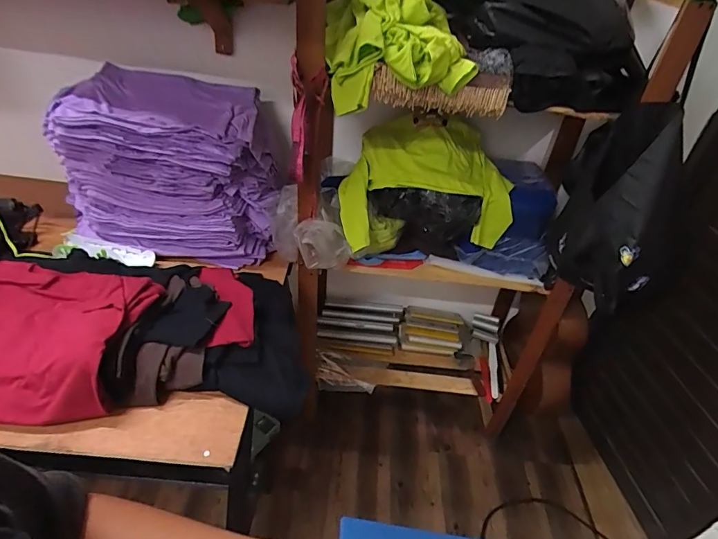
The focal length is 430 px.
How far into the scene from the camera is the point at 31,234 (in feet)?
4.167

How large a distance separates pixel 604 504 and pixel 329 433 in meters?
1.055

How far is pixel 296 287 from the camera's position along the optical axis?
1.313 meters

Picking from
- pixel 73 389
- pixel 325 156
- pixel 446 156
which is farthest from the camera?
pixel 325 156

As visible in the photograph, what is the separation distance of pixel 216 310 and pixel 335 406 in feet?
3.251

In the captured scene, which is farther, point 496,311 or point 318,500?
point 496,311

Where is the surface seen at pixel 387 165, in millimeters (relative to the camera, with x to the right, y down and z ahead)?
(74, -268, 1111)

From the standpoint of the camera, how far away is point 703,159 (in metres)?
1.294

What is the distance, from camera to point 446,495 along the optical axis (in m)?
1.567

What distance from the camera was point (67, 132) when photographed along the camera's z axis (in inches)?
40.00

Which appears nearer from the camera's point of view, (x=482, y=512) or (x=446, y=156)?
(x=446, y=156)

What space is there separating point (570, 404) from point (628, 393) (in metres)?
0.262

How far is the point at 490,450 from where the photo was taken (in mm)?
1696

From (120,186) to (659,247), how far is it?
1664 millimetres

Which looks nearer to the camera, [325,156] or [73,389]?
[73,389]

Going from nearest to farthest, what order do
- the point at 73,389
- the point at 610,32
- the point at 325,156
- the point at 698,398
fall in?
the point at 73,389
the point at 610,32
the point at 325,156
the point at 698,398

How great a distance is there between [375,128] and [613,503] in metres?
1.622

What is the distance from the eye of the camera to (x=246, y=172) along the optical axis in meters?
1.093

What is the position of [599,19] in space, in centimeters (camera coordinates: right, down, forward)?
(51.0, -53.0, 90.8)

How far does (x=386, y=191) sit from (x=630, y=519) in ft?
5.028

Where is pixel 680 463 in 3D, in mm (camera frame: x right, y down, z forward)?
(1138, 684, 1517)

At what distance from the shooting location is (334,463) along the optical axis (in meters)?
1.609

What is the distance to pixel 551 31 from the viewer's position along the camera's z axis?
0.921m
